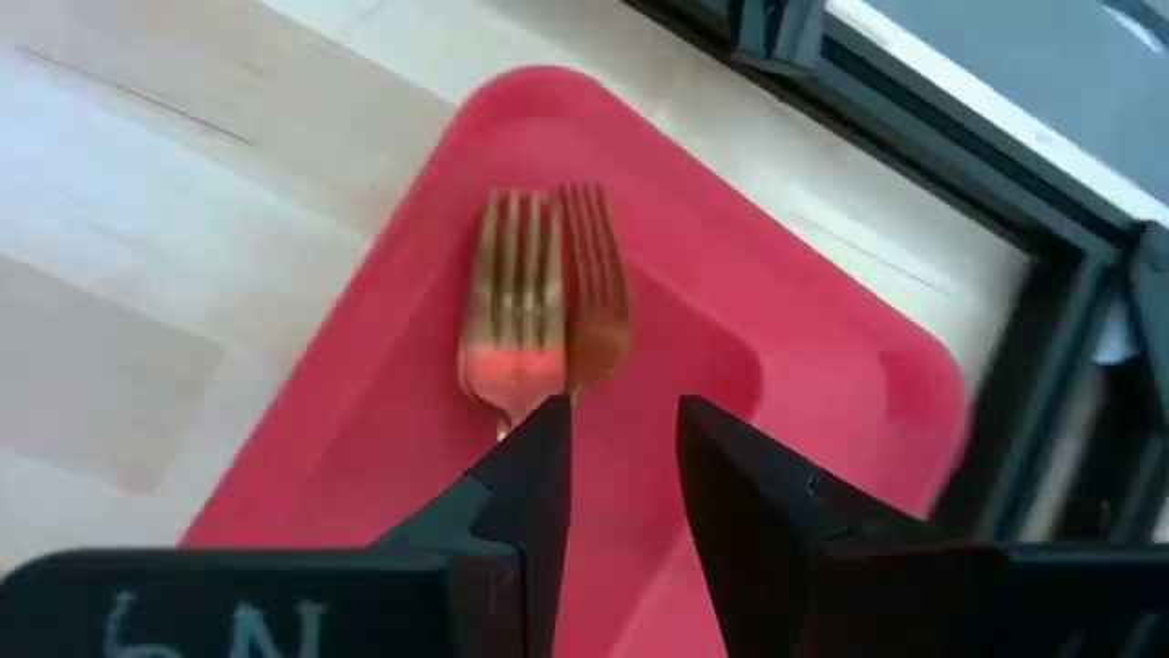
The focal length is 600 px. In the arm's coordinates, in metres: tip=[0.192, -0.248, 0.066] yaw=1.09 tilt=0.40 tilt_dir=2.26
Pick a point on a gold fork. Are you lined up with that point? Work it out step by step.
Gold fork: pixel (514, 359)
Where the gripper would land: (576, 388)
Offset right in the image ≈ -0.020 m
Offset up in the image ≈ 0.011 m
Image right, in the arm's axes = (cos(yaw), sin(yaw)) = (cos(1.09), sin(1.09)) = (0.462, 0.887)
Image up, in the arm's axes = (-sin(yaw), cos(yaw)) = (-0.887, 0.462)
Move = offset right * image right + offset up * image up = -0.020 * (0.462, 0.887) + 0.011 * (-0.887, 0.462) = (-0.019, -0.013) m
New position = tip + move = (0.192, -0.248) + (-0.019, -0.013) = (0.173, -0.261) m
Length of the move = sqrt((-0.019)^2 + (-0.013)^2) = 0.023 m
Lined up (within 0.02 m)? 0.023 >= 0.02, so no
